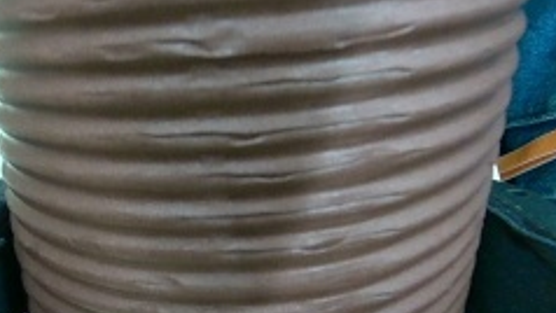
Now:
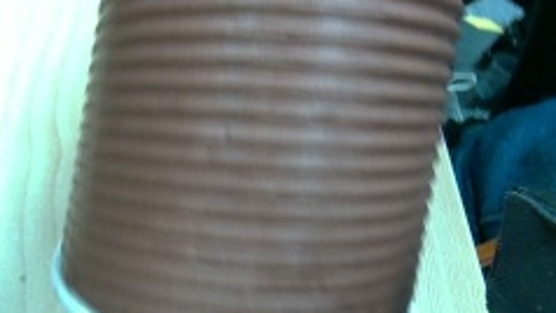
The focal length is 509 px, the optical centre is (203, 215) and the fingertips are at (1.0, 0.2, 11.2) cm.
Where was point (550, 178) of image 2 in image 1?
out of view
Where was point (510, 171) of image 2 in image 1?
[538, 68]
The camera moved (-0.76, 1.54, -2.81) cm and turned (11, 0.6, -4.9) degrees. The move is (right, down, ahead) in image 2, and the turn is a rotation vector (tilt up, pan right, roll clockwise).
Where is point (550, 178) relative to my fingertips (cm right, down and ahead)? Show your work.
Match in image 1: out of view, so can't triangulate
Depth by eye ≈ 26.8 cm
Right of the camera = (x - centre x) * depth / focal length = (550 - 203) * 26.8 / 509 = 18.3 cm
Down from the camera = (y - centre y) * depth / focal length = (178 - 215) * 26.8 / 509 = -1.9 cm
From the fingertips = (right, down, depth) - fingertips = (18.3, -1.9, 26.8) - (1.0, 0.2, 11.2) = (17.3, -2.1, 15.6) cm
Would the fingertips close on that exact spot? no
